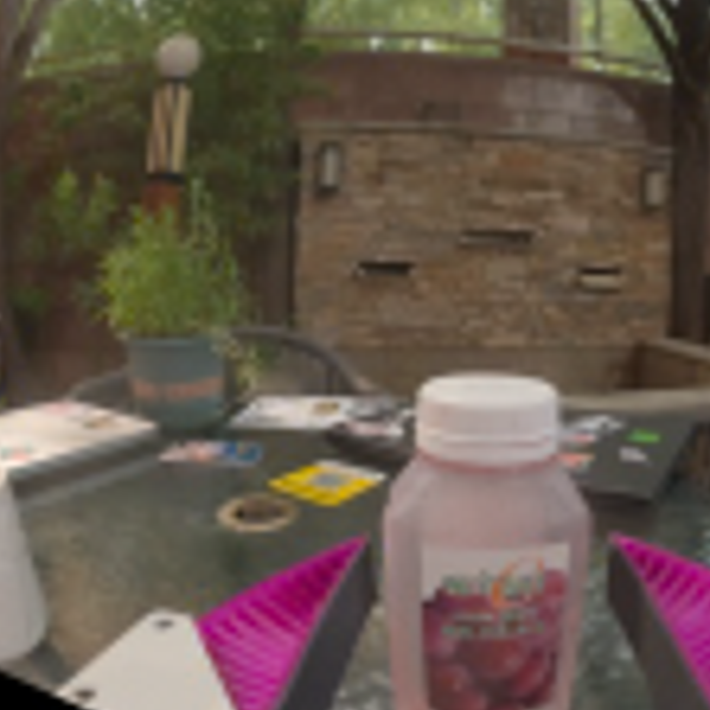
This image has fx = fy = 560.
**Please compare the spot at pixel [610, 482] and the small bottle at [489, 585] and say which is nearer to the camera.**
It's the small bottle at [489, 585].

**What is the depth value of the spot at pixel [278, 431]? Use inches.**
About 26.9in from the camera.

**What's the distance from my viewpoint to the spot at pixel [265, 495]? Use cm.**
The spot at pixel [265, 495] sits about 48.6cm away.

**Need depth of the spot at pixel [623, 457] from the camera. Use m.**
Approximately 0.450m.

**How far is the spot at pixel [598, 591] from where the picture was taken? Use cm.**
The spot at pixel [598, 591] sits about 29.1cm away.

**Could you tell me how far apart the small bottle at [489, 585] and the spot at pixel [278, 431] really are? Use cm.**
Estimated: 55.2cm.

